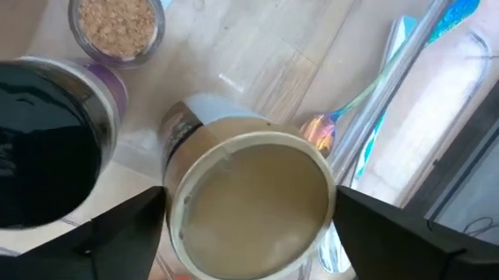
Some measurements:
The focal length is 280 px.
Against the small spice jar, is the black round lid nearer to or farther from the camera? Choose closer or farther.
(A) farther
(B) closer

(B) closer

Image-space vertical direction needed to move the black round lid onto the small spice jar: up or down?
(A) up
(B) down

(A) up

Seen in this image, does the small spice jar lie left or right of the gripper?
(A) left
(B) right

(A) left

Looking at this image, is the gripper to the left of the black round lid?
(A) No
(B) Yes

(A) No

